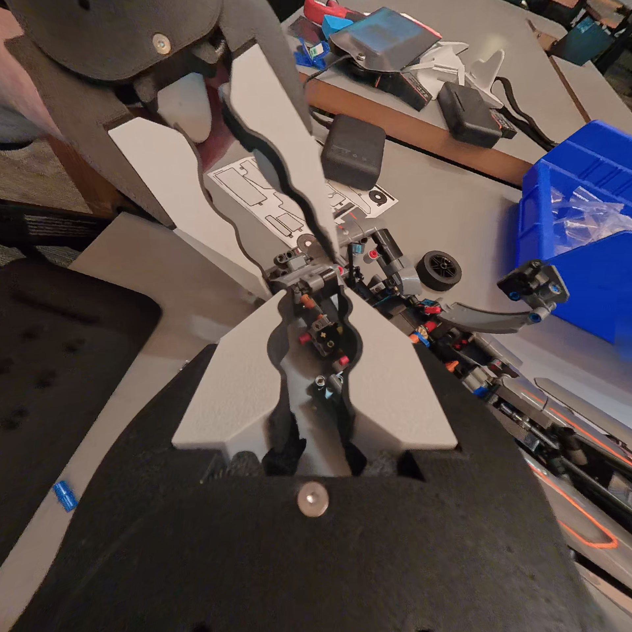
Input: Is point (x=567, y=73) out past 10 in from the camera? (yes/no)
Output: Yes
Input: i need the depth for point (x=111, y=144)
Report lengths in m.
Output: Along the camera's viewing axis, point (x=111, y=144) is 0.105 m out.
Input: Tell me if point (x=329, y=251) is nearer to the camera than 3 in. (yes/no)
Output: No
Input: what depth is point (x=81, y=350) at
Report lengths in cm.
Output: The depth of point (x=81, y=350) is 16.0 cm.
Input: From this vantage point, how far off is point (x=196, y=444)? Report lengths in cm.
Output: The camera is separated from point (x=196, y=444) by 6.2 cm.
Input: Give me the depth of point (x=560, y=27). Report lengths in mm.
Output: Point (x=560, y=27) sits 974 mm from the camera.
